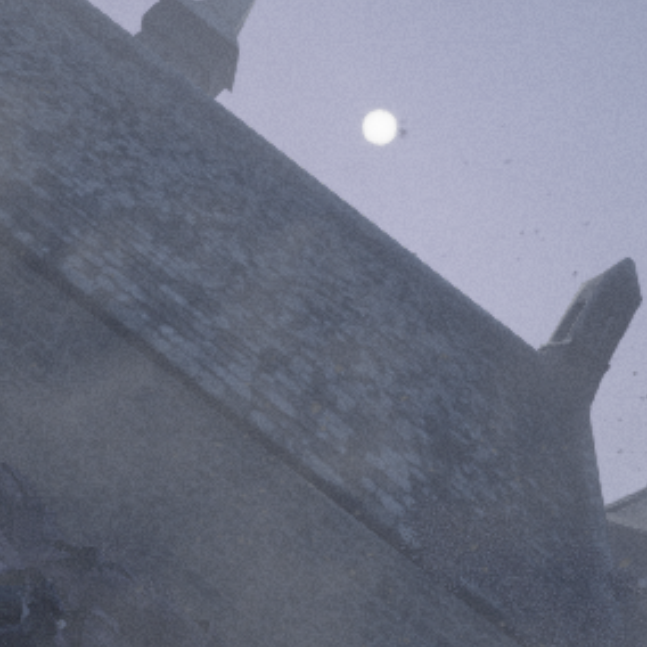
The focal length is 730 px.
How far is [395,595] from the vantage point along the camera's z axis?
41.7 feet

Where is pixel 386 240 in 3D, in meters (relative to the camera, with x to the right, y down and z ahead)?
(1.77, -2.39, 19.94)

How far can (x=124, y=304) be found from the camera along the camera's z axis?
12.6 m

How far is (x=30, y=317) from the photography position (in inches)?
482

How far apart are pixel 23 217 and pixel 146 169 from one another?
3511 millimetres

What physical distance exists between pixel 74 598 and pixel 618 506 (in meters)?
20.9

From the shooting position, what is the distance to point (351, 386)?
1458 cm

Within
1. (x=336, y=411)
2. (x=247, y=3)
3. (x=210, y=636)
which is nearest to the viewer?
(x=210, y=636)

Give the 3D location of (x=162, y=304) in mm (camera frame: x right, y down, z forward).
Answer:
(-2710, -460, 13109)

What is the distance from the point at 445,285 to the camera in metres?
20.0

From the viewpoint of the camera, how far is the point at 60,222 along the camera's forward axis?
13.0 metres

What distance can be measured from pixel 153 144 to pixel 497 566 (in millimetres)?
11074

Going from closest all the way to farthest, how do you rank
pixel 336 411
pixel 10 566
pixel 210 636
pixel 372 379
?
pixel 10 566, pixel 210 636, pixel 336 411, pixel 372 379

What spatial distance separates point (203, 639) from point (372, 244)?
1205 cm

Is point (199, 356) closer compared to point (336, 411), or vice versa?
point (199, 356)

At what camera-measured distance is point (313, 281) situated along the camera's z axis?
641 inches

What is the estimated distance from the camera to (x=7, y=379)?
12.1 m

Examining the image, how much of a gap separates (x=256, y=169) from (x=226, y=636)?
34.8ft

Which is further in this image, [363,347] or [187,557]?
[363,347]

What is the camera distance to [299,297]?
15573 mm

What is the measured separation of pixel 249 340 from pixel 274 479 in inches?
99.9

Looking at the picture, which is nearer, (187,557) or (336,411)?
(187,557)

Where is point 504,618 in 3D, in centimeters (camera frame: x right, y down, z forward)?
(302, 462, 1274)
